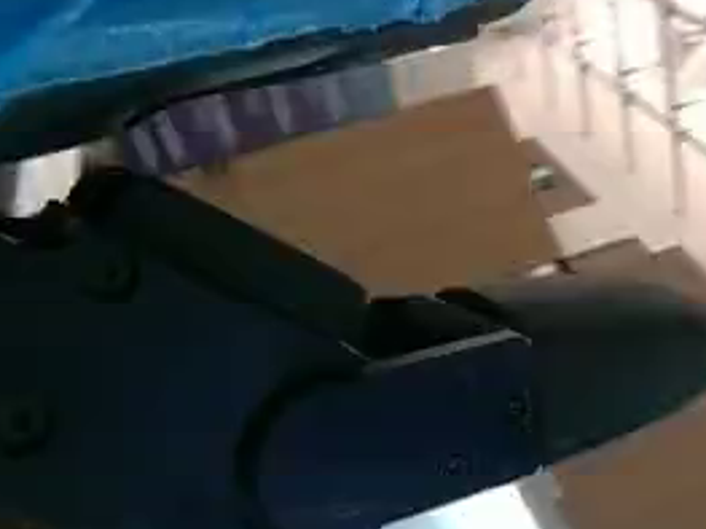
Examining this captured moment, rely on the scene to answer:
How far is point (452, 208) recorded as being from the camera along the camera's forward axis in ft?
13.59

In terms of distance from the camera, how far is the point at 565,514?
2.62m

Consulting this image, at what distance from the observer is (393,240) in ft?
13.45

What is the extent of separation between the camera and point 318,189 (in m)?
4.26
